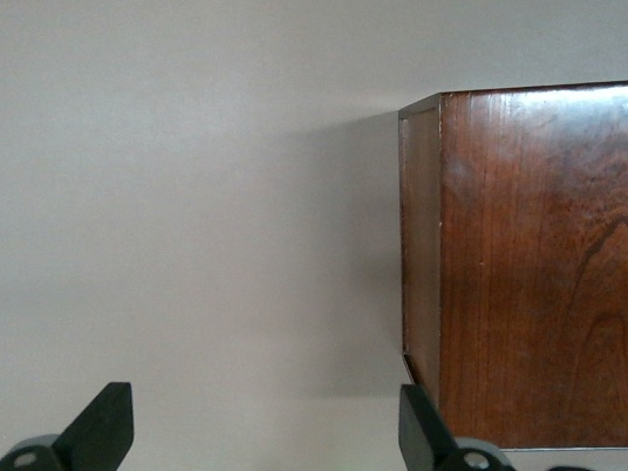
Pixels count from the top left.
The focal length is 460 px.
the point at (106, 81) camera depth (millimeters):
596
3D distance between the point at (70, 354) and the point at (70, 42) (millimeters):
448
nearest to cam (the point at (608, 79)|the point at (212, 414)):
point at (608, 79)
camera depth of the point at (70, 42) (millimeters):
587
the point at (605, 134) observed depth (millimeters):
393
